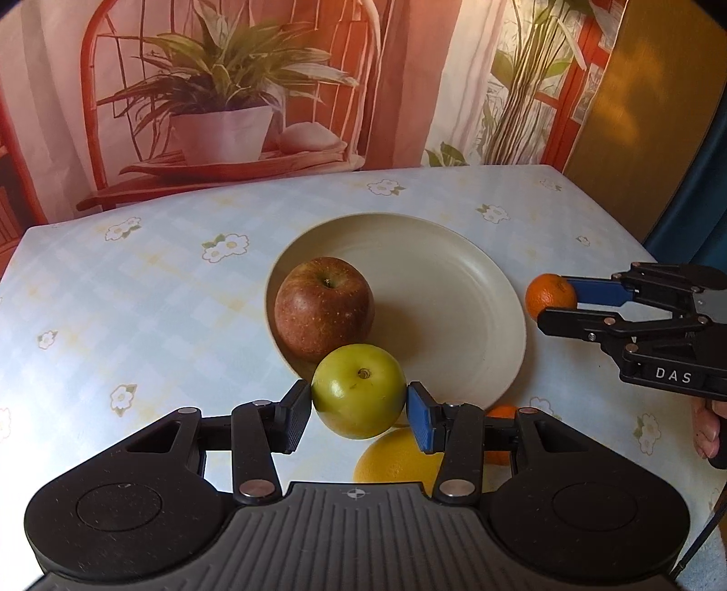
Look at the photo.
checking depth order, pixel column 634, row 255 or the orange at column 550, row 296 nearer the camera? orange at column 550, row 296
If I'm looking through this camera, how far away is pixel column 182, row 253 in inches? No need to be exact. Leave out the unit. 10
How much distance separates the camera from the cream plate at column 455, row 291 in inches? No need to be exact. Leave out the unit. 10
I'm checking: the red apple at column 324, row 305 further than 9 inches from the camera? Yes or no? no
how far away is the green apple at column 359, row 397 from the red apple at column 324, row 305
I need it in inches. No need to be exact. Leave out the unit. 3
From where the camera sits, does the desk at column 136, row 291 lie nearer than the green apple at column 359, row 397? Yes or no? no
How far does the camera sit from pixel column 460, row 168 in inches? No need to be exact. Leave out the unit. 17
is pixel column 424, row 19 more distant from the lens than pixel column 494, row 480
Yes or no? yes
